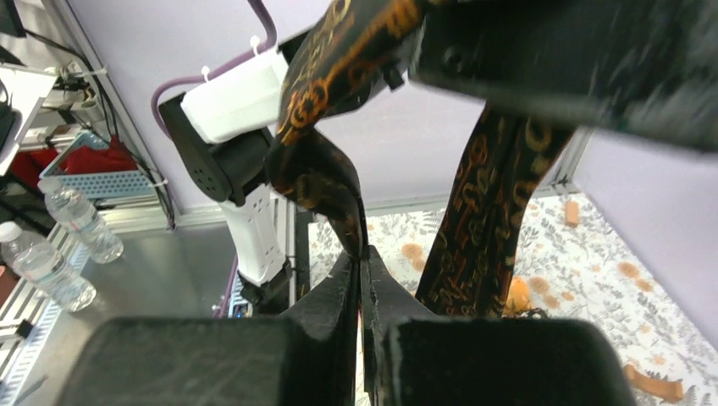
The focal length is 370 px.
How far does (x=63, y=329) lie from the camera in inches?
27.53

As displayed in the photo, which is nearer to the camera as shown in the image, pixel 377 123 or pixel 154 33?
pixel 154 33

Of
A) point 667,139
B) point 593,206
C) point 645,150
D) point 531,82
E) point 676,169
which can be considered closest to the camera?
point 667,139

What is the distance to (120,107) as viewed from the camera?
70.0cm

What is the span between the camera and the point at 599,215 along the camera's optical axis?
34.34 inches

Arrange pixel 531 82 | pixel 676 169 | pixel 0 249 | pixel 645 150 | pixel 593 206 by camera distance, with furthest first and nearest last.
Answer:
pixel 593 206 > pixel 645 150 > pixel 676 169 > pixel 0 249 > pixel 531 82

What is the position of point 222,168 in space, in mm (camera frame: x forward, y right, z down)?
(398, -153, -42)

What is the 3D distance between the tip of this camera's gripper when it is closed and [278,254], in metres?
0.46

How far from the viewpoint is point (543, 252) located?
0.80 meters

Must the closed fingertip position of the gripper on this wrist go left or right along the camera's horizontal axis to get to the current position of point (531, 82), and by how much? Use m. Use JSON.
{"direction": "right", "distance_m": 0.032}

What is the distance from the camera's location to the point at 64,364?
649 mm

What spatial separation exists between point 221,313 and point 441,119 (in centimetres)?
62.3

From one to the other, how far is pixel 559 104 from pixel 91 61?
80.0cm

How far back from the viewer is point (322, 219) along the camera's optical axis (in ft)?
2.93

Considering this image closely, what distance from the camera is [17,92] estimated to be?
56.0 centimetres

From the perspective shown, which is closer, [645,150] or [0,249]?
[0,249]

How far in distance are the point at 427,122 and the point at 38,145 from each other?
116.3 centimetres

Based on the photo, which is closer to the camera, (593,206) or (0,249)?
(0,249)

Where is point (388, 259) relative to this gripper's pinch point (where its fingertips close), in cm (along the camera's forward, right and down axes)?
(65.0, 5.7, 9.5)

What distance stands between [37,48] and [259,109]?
56.4cm

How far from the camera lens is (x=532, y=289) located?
73.3cm

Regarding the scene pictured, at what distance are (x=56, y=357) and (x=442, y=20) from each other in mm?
870

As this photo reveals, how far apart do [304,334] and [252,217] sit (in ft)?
1.53

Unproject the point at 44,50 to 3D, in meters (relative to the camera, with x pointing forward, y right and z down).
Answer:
(0.608, -0.533, -0.263)

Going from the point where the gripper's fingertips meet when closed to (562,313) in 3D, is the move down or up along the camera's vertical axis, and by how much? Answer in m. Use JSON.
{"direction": "down", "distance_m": 0.185}

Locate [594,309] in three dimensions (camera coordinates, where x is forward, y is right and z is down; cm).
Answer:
(70.0, 44.8, 19.7)

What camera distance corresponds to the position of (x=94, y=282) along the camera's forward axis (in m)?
0.78
